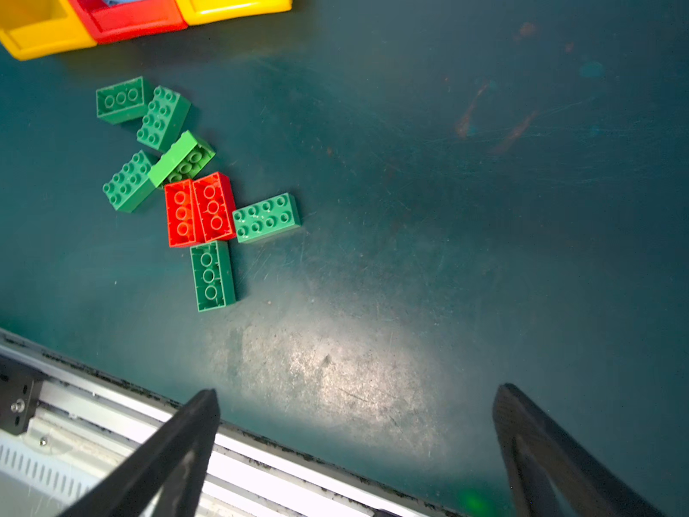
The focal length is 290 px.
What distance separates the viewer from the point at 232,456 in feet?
1.01

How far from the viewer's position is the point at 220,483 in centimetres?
30.9

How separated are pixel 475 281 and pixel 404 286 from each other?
6.5 cm

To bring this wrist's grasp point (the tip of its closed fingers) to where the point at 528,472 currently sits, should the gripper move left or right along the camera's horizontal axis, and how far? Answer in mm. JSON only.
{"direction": "right", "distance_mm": 50}

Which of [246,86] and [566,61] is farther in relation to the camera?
[246,86]

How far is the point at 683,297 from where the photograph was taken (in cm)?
24.5

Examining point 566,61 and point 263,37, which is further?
point 263,37

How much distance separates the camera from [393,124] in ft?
0.95

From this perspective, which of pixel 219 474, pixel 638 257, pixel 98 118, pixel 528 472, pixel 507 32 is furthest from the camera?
pixel 98 118

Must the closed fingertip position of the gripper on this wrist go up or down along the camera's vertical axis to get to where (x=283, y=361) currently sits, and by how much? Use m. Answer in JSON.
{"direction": "down", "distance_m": 0.053}

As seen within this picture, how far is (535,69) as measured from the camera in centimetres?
26.8

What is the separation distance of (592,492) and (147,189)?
405 millimetres

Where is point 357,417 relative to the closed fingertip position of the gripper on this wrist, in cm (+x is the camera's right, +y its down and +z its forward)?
(1.3, 9.8, 19.3)

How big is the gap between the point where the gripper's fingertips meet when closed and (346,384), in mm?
208

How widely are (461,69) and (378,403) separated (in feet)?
1.04

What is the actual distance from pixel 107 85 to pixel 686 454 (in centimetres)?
68.1

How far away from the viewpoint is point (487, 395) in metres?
0.27

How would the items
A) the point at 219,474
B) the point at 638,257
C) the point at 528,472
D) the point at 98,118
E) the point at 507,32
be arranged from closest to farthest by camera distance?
the point at 528,472, the point at 638,257, the point at 507,32, the point at 219,474, the point at 98,118

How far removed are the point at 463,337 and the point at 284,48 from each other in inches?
13.39

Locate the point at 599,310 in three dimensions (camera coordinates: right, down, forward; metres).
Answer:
(0.222, 0.042, 0.256)

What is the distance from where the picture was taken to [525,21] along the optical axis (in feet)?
0.89

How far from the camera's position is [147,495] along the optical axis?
0.237ft

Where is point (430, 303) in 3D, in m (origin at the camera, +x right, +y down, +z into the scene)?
(0.082, 0.039, 0.280)

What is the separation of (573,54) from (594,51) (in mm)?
18

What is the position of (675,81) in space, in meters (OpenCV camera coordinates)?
(0.293, -0.147, 0.248)

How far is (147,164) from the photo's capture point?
12.57 inches

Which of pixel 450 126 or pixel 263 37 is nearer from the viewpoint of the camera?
pixel 450 126
